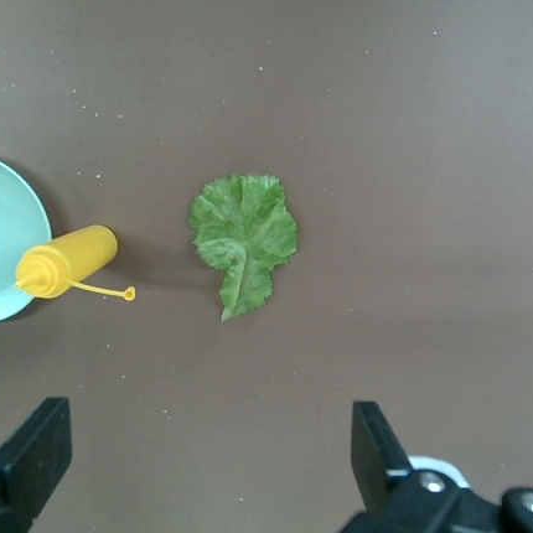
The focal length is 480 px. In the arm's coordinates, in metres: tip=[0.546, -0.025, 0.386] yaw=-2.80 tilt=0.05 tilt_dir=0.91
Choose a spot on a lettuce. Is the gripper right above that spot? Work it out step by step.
Lettuce: pixel (242, 223)
Spot straight below the gripper: (250, 242)
Offset right in the image ≈ -0.009 m
Offset up in the image ≈ 0.020 m
Image right, in the arm's axes = (cos(yaw), sin(yaw)) = (cos(-2.80), sin(-2.80)) = (-0.942, -0.335)
Image up, in the arm's axes = (-sin(yaw), cos(yaw)) = (0.335, -0.942)
Move = offset right × image right + offset up × image up = -0.009 × (-0.942, -0.335) + 0.020 × (0.335, -0.942) = (0.015, -0.016) m
Goal = tip + move = (0.546, -0.025) + (0.015, -0.016) = (0.561, -0.041) m
Length of the move = √(0.015² + (-0.016)²) = 0.022 m
Lined up (within 0.02 m)? 0.022 ≥ 0.02, so no
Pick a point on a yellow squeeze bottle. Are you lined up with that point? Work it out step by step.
Yellow squeeze bottle: pixel (52, 267)
Spot straight below the gripper: (250, 242)
Offset right in the image ≈ -0.164 m
Offset up in the image ≈ 0.001 m
Image right, in the arm's axes = (cos(yaw), sin(yaw)) = (cos(-2.80), sin(-2.80)) = (-0.942, -0.335)
Image up, in the arm's axes = (-sin(yaw), cos(yaw)) = (0.335, -0.942)
Move = offset right × image right + offset up × image up = -0.164 × (-0.942, -0.335) + 0.001 × (0.335, -0.942) = (0.155, 0.054) m
Goal = tip + move = (0.546, -0.025) + (0.155, 0.054) = (0.701, 0.029) m
Length of the move = √(0.155² + 0.054²) = 0.164 m
Lined up (within 0.02 m)? 0.164 ≥ 0.02, so no
